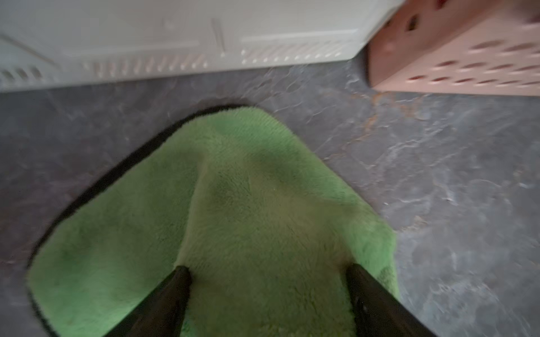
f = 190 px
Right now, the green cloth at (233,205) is 38mm from the gripper tips.
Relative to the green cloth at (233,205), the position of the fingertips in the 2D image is lower.
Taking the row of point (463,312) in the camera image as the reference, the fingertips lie above it.
